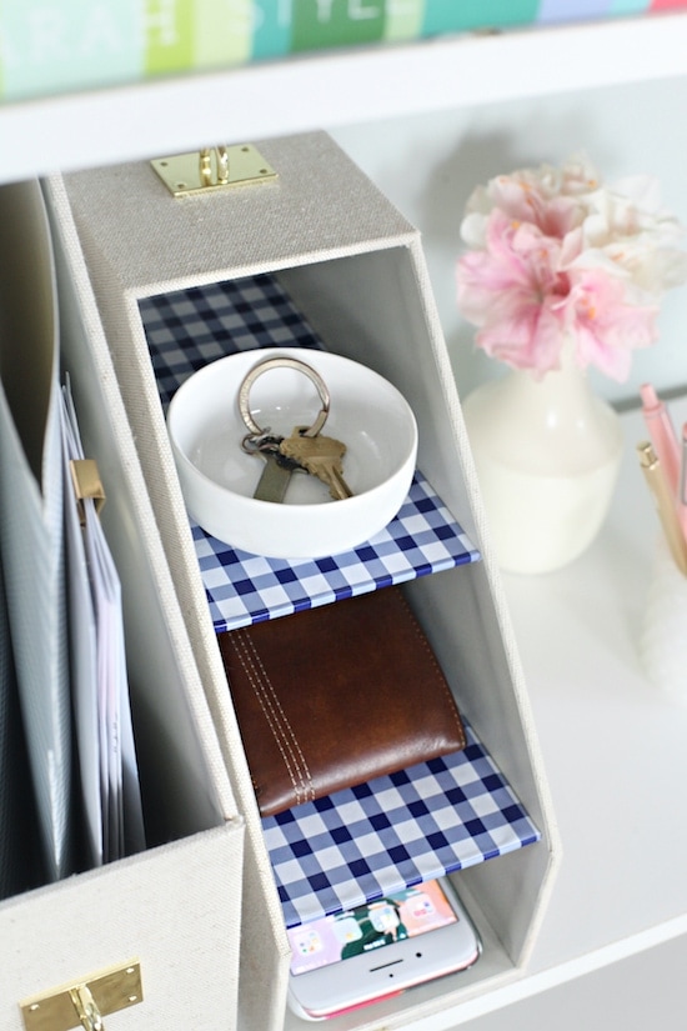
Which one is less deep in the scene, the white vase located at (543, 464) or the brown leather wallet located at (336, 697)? the brown leather wallet
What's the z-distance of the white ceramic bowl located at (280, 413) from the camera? 26.2 in
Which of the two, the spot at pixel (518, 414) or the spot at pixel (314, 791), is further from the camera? the spot at pixel (518, 414)
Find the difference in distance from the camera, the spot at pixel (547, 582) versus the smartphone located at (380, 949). 5.9 in
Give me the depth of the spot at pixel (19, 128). 16.6 in
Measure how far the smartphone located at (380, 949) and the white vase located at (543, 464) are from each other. 8.8 in
